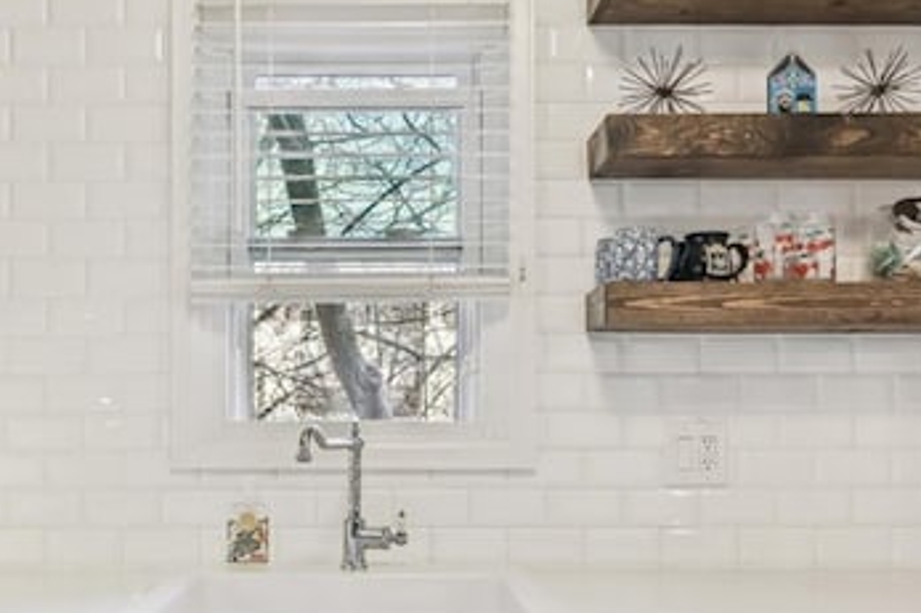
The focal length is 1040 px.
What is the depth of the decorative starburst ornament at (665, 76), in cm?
221.5
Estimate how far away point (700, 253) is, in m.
2.072
